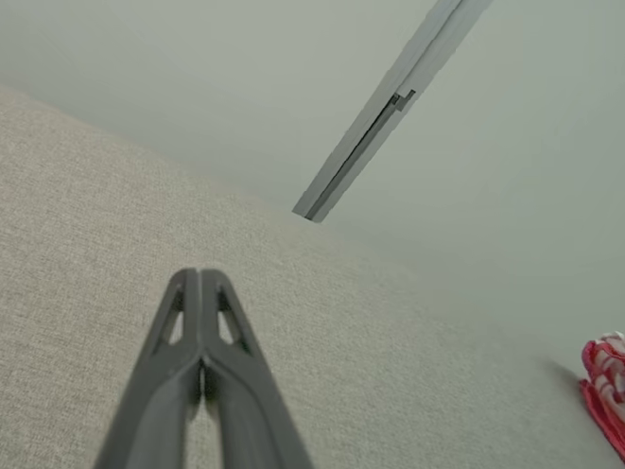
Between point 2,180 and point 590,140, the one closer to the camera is point 2,180.
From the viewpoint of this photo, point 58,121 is 376 mm away.
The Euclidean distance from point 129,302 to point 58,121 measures 227 mm.
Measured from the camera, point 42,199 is 269 mm away.
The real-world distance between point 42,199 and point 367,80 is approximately 568 mm.
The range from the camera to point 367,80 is 735 mm.
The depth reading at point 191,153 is 728 mm.
